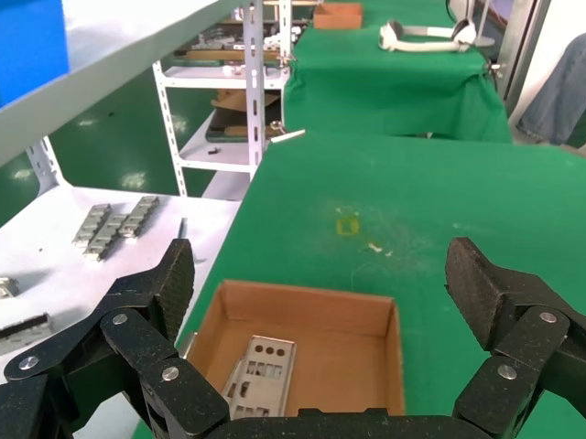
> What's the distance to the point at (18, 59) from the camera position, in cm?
approx. 19.8 cm
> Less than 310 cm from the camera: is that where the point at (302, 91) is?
yes
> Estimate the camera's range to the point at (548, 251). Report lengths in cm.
approx. 52.4 cm
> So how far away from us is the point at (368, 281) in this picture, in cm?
approx. 48.4 cm
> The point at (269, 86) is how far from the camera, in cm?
approx. 138.2 cm
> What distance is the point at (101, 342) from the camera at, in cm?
approx. 10.5 cm
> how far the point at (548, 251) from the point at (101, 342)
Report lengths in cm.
approx. 57.2 cm
